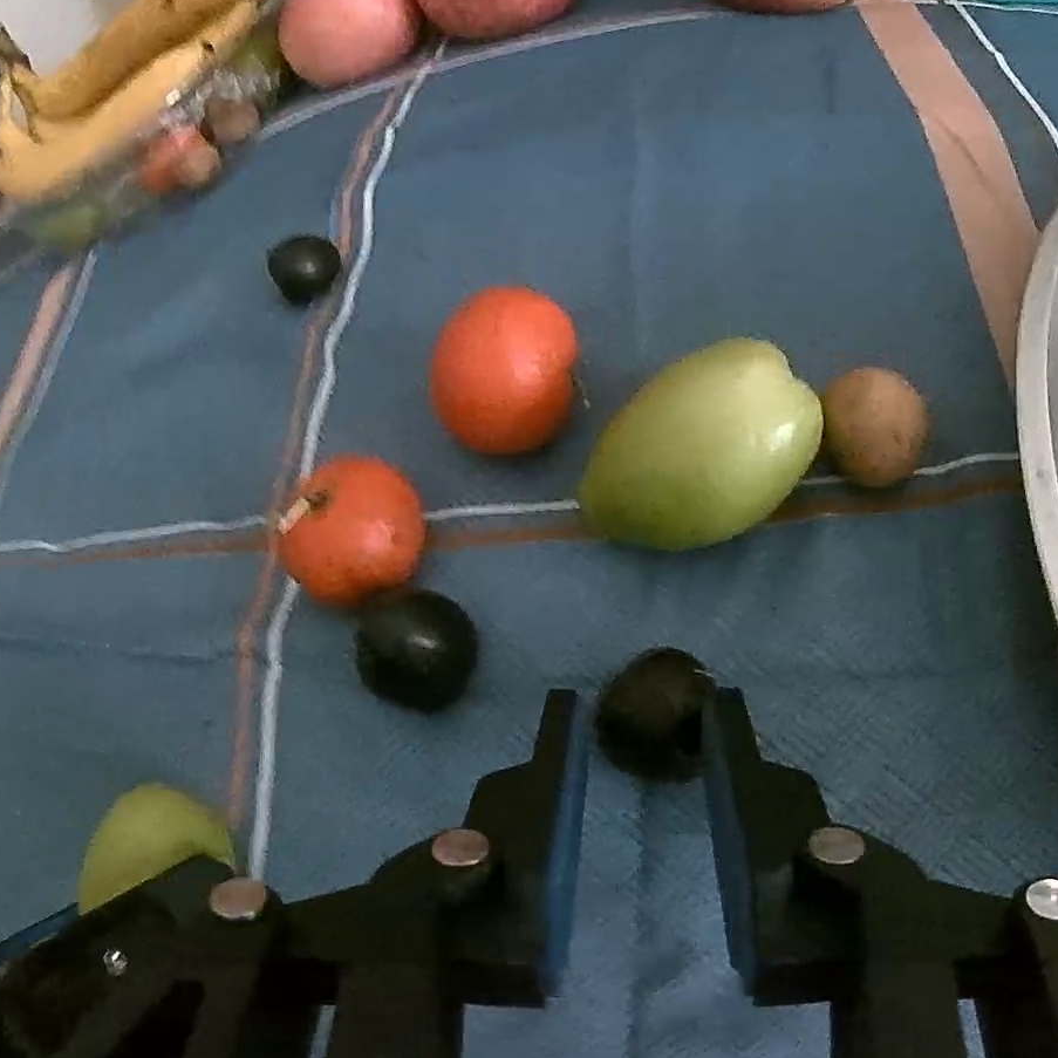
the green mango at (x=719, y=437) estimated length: 2.0 in
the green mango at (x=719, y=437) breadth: 1.4 in
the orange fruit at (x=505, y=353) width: 1.3 in
